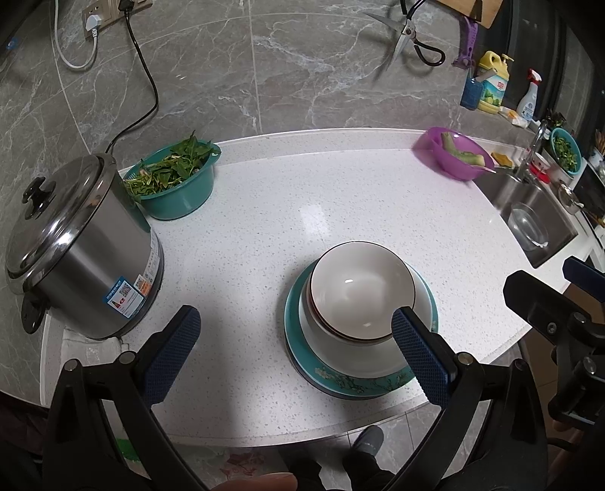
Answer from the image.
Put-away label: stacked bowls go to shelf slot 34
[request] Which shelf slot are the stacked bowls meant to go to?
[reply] The stacked bowls go to shelf slot 34.
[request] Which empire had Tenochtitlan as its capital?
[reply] Tenochtitlan was the capital of the Aztec Empire.
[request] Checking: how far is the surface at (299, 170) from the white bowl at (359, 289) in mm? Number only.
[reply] 398
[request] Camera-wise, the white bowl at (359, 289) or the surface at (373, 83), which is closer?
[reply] white bowl at (359, 289)
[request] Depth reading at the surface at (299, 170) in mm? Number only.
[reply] 601
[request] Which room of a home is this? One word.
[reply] Kitchen
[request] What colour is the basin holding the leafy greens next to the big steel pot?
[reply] Teal green
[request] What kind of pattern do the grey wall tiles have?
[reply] They have a marble-like pattern with pale veins.
